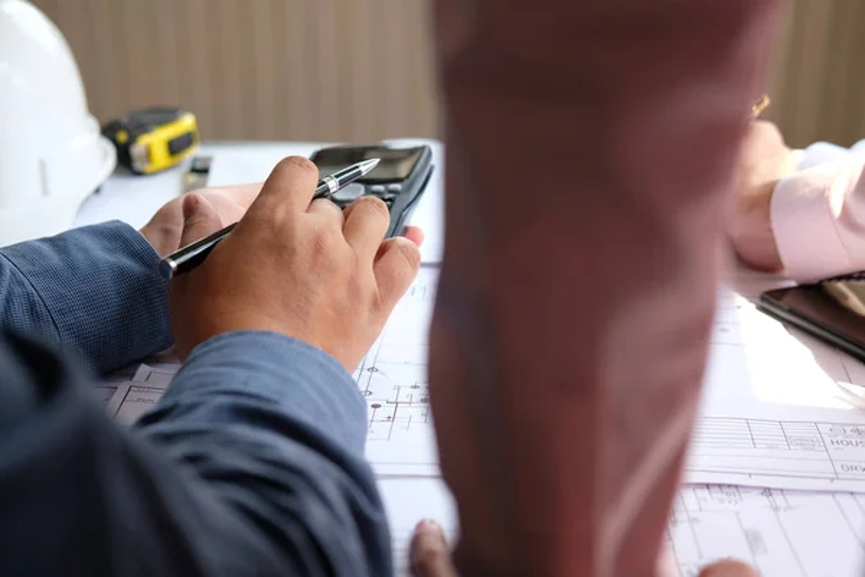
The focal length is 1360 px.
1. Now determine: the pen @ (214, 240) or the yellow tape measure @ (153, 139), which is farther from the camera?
The yellow tape measure
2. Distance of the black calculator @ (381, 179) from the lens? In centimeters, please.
95.9 centimeters
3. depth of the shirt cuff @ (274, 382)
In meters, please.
0.603 meters
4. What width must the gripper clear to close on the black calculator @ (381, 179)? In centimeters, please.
8.5 centimeters
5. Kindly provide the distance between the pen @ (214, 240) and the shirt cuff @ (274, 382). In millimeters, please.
180 millimeters
